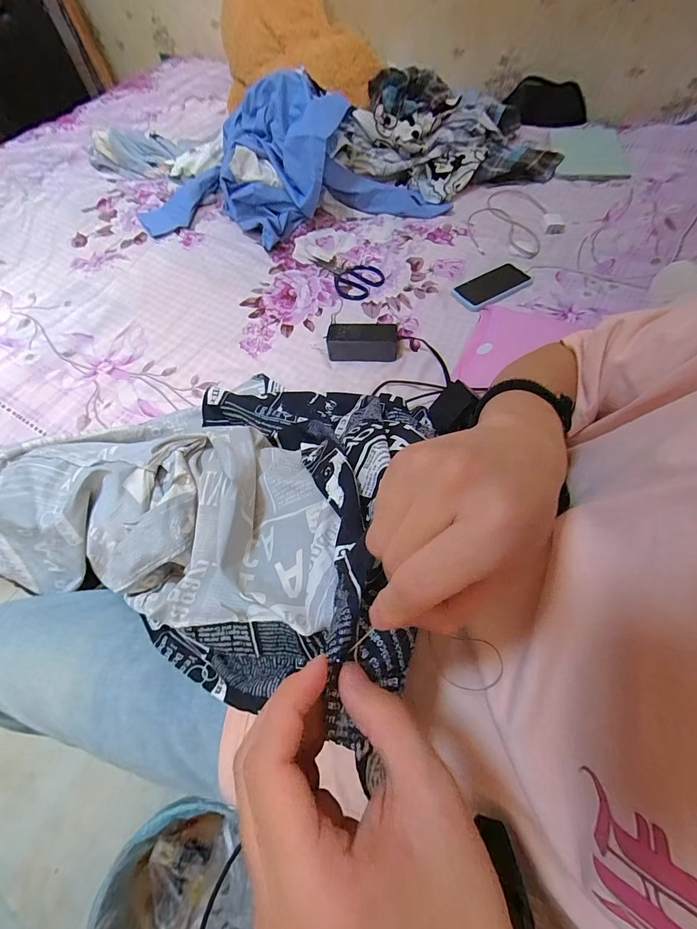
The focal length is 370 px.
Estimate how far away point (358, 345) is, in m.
0.68
